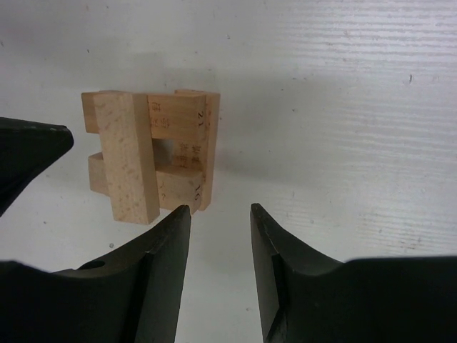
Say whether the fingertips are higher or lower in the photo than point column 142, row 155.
Lower.
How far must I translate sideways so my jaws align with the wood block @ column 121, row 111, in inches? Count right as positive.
-2.0
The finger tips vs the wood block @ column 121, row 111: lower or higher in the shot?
Lower.
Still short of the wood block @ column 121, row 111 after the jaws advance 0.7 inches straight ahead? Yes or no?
Yes.
